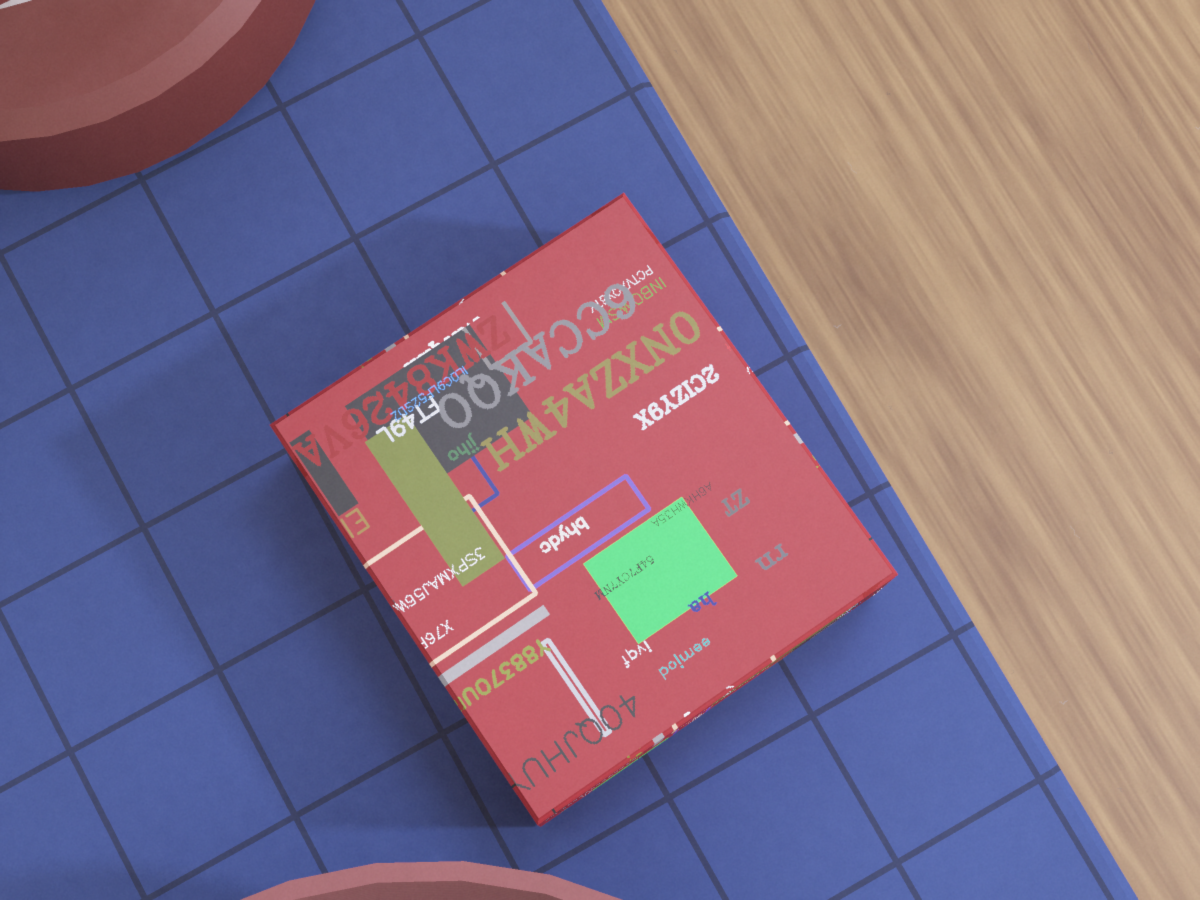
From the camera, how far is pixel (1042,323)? Roughly 107.7 centimetres.
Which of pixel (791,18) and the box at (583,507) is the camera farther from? Pixel (791,18).
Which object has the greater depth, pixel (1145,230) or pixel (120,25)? Pixel (1145,230).
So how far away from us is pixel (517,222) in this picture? Roughly 38.0 centimetres.
